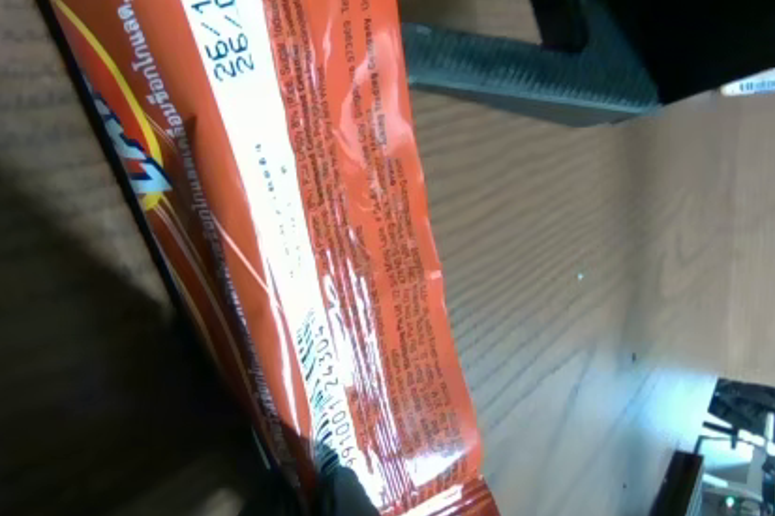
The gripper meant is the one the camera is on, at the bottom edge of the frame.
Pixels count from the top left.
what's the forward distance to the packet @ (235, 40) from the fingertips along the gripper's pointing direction 0.3 in along the approach axis.
